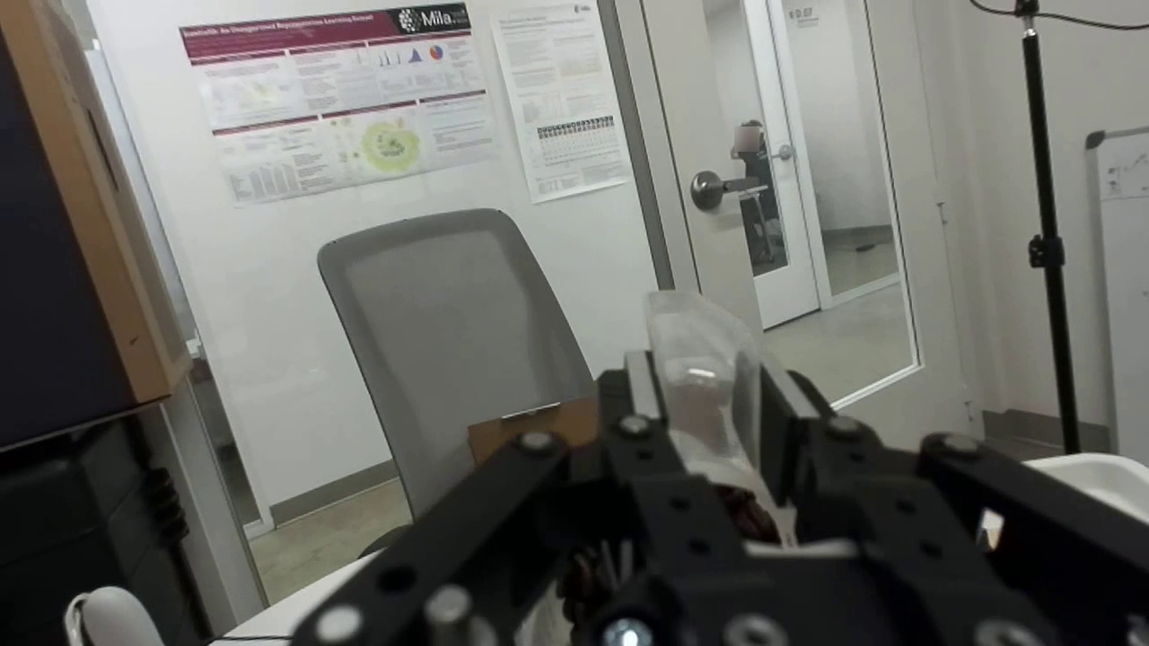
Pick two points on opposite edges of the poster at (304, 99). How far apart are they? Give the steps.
Real size: about 81.6 cm
Edges: (208, 118), (480, 67)
Apparent size = sqrt((480 - 208)^2 + (118 - 67)^2) = 277 px
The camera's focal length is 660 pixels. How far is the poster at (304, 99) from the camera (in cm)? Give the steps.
Depth = focal length * real size / apparent size = 660 * 81.6 / 277 = 194.4 cm
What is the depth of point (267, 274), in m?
1.95
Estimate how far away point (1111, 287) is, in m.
1.68
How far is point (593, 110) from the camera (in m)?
2.16
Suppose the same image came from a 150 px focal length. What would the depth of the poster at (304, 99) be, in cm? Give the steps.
Depth = focal length * real size / apparent size = 150 * 81.6 / 277 = 44.2 cm
